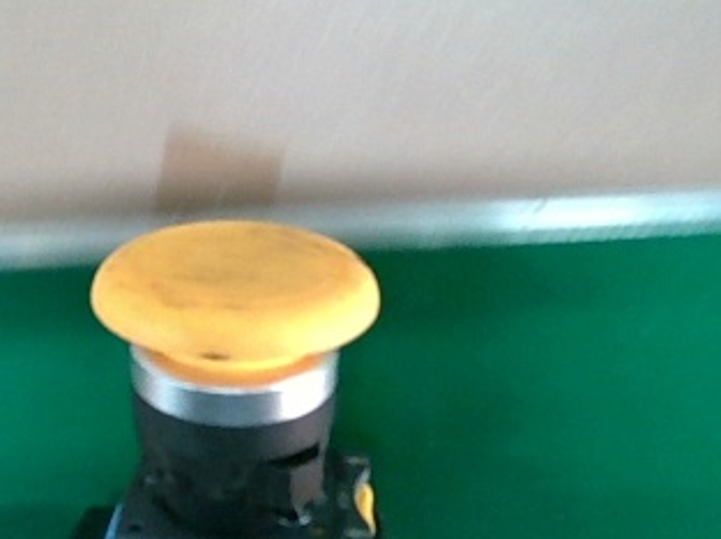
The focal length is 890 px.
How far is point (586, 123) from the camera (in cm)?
21.2
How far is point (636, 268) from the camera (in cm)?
20.5
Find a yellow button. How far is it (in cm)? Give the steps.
Position in the image: (229, 302)
Edge pixels: (93, 302), (378, 302)
Span in the image = 378 − 93 = 285 px
True span ≈ 4.1 cm
Distance = focal length × true span / span in the image = 890 × 4.1 / 285 = 12.8 cm
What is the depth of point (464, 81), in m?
0.212
